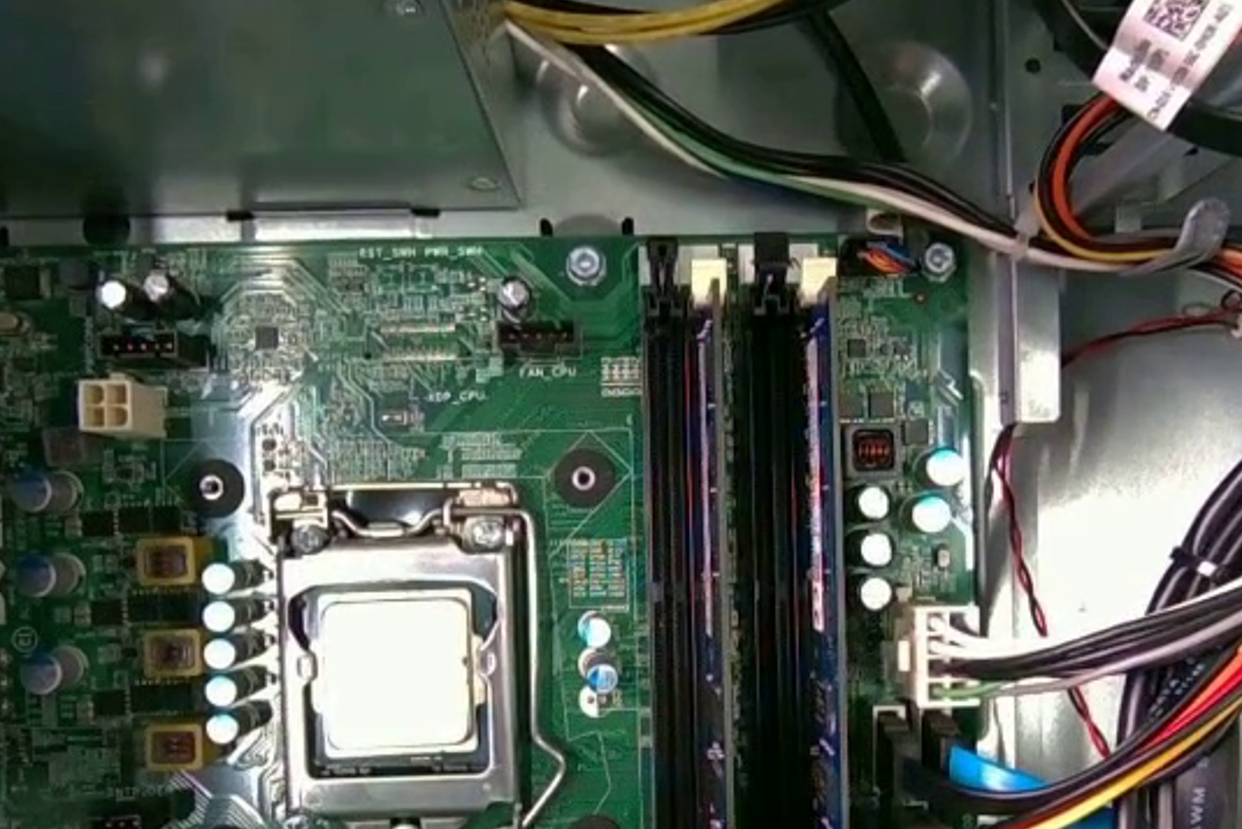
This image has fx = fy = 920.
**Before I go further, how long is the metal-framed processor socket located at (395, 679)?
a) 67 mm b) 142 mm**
a)

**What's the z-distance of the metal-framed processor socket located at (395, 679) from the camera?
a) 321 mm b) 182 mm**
b)

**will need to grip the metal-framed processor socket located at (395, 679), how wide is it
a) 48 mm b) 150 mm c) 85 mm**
a)

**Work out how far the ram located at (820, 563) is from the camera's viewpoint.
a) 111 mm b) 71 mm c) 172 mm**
c)

